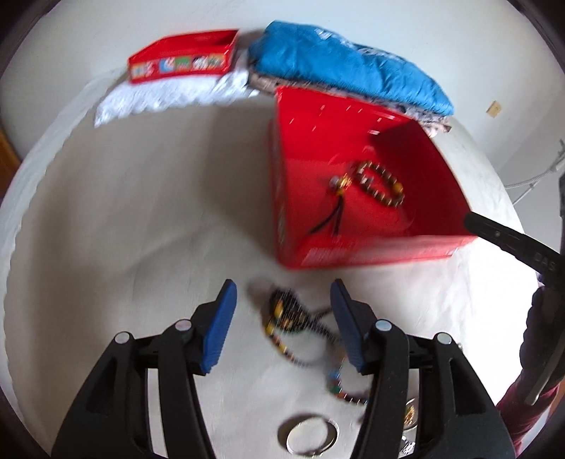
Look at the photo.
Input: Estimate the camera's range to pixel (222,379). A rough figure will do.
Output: Depth: 6 in.
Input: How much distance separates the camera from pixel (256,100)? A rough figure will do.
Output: Looks like 13 in.
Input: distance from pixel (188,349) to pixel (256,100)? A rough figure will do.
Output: 15 in or so.
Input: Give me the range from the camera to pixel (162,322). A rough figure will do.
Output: Its depth is about 6 in.
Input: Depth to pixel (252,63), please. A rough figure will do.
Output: Maybe 13 in.
